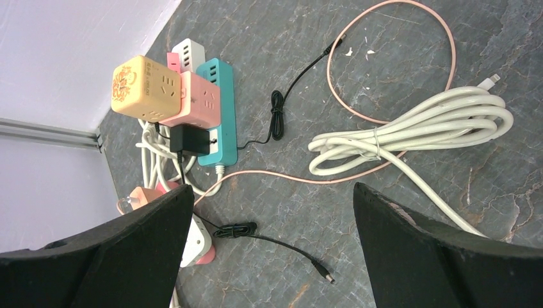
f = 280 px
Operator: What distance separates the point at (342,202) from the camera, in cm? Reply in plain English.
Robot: Somewhere near 31.2 centimeters.
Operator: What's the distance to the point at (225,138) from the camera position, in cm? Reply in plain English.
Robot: Its depth is about 38.9 centimeters.
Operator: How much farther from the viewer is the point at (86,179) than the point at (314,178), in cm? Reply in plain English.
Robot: Estimated 29.7 centimeters.
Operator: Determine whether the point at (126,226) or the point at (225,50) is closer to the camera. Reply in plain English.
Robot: I'd say the point at (126,226).
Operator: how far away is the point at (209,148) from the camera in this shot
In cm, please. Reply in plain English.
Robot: Roughly 39.2 centimeters from the viewpoint.
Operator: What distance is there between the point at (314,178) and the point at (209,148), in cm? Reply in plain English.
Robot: roughly 15.6 centimeters
